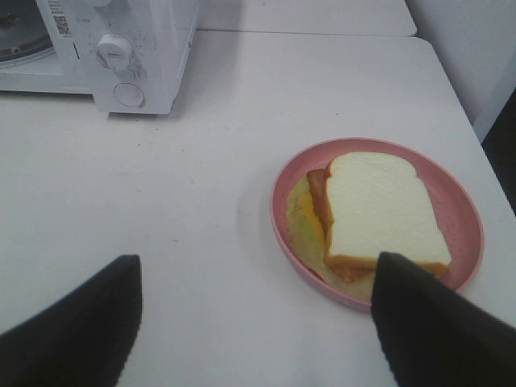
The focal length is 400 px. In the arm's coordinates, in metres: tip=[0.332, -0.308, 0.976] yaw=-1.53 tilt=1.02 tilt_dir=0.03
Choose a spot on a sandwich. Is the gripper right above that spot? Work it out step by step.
Sandwich: pixel (380, 214)
Where the gripper would land: below the picture
Gap right in the picture ≈ 0.124 m
Gap up in the picture ≈ 0.154 m
Picture right, in the arm's axes = (cos(yaw), sin(yaw)) = (cos(-1.53), sin(-1.53)) = (0.041, -0.999)
Picture up, in the arm's axes = (-sin(yaw), cos(yaw)) = (0.999, 0.041)
Move = gap right × picture right + gap up × picture up = 0.124 × (0.041, -0.999) + 0.154 × (0.999, 0.041) = (0.159, -0.118) m
Target = tip + move = (0.332, -0.308) + (0.159, -0.118) = (0.491, -0.426) m
Length of the move = √(0.159² + (-0.118)²) = 0.198 m
Lined up (within 0.02 m)? 0.198 ≥ 0.02, so no
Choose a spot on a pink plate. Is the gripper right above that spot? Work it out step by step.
Pink plate: pixel (464, 214)
Where the gripper would land: below the picture
Gap right in the picture ≈ 0.221 m
Gap up in the picture ≈ 0.172 m
Picture right, in the arm's axes = (cos(yaw), sin(yaw)) = (cos(-1.53), sin(-1.53)) = (0.041, -0.999)
Picture up, in the arm's axes = (-sin(yaw), cos(yaw)) = (0.999, 0.041)
Move = gap right × picture right + gap up × picture up = 0.221 × (0.041, -0.999) + 0.172 × (0.999, 0.041) = (0.181, -0.214) m
Target = tip + move = (0.332, -0.308) + (0.181, -0.214) = (0.513, -0.522) m
Length of the move = √(0.181² + (-0.214)²) = 0.280 m
Lined up (within 0.02 m)? 0.280 ≥ 0.02, so no
